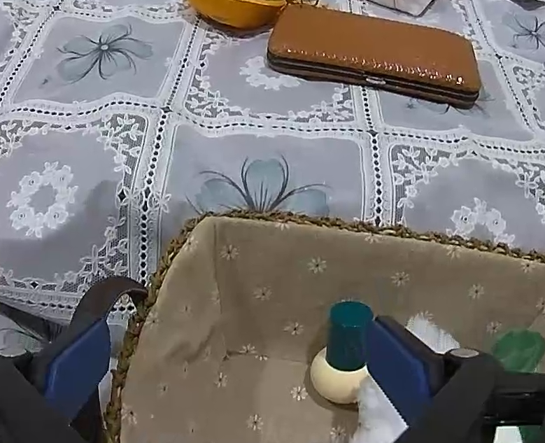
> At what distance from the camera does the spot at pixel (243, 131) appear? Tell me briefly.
In this image, the depth of the spot at pixel (243, 131) is roughly 298 mm.
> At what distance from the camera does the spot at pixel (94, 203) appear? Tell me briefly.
In this image, the depth of the spot at pixel (94, 203) is roughly 262 mm.
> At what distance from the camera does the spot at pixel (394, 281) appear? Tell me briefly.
In this image, the depth of the spot at pixel (394, 281) is roughly 275 mm.
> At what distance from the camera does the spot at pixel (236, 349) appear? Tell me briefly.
In this image, the depth of the spot at pixel (236, 349) is roughly 302 mm.
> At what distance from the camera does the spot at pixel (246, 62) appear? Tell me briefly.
In this image, the depth of the spot at pixel (246, 62) is roughly 352 mm.
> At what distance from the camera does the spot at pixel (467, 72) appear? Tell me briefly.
In this image, the depth of the spot at pixel (467, 72) is roughly 336 mm.
